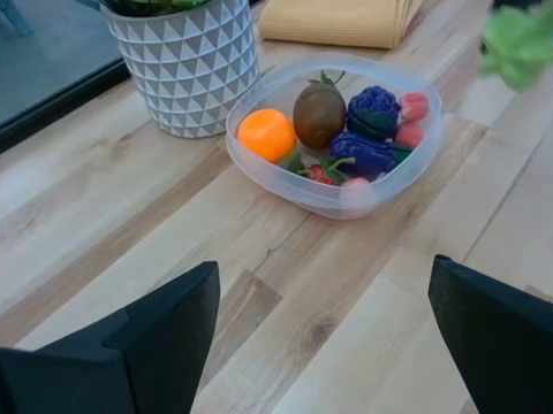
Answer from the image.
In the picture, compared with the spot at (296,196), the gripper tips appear lower.
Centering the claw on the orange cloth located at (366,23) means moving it 87 mm to the right and 117 mm up.
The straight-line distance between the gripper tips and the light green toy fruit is 188 mm.
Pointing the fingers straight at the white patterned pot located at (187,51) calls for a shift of 96 mm to the left and 76 mm up.
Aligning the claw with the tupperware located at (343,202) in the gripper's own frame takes 32 mm to the right and 35 mm down.
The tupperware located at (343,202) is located 176 mm from the end effector's fingertips.
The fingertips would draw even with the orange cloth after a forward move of 413 mm.
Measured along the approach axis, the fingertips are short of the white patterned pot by 249 mm.
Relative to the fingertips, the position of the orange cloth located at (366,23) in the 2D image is higher.
